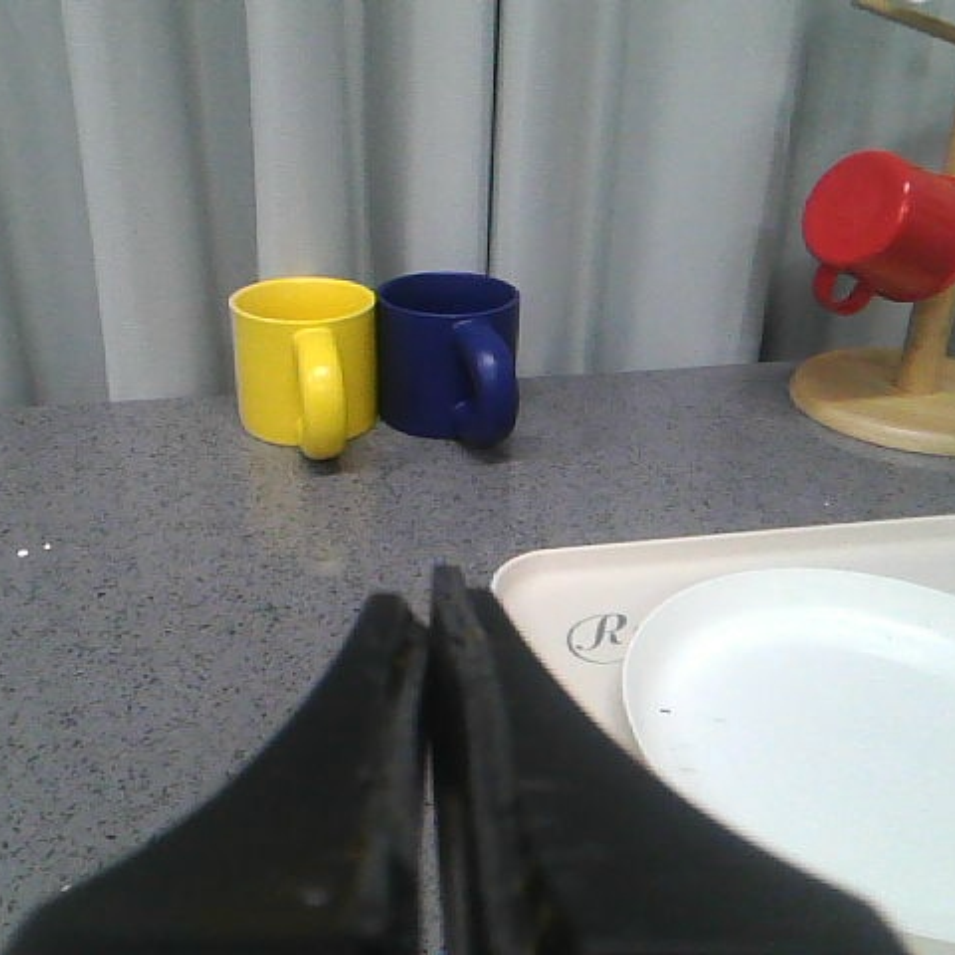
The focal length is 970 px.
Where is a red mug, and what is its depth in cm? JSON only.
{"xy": [890, 223], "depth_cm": 51.7}
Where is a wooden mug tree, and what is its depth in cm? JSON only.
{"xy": [912, 398], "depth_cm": 62.3}
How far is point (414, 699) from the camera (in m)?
0.100
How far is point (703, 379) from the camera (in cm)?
68.3
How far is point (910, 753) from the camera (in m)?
0.358
